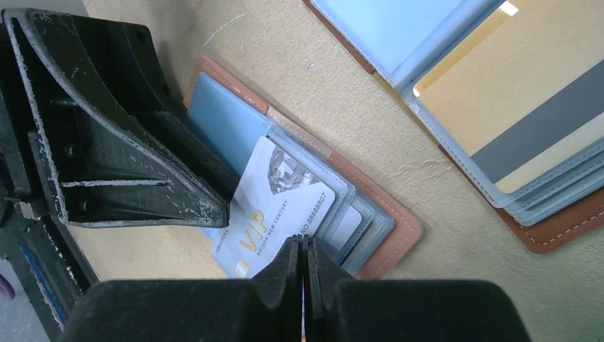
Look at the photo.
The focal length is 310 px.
Q: how far are the fingertips from the card holder at (401, 236), in cm? No need to be exact.
5 centimeters
Align with the white VIP card at (282, 202): left or right?
Left
